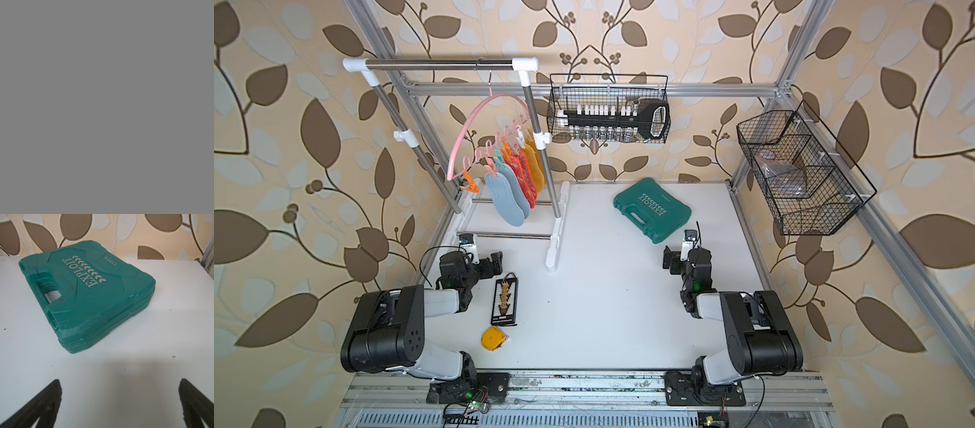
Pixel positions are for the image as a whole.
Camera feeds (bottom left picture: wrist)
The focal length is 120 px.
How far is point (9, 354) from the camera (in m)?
0.19
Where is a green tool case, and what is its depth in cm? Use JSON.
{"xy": [89, 295], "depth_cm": 19.4}
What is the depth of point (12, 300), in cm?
26.2
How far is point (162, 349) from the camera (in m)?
0.20
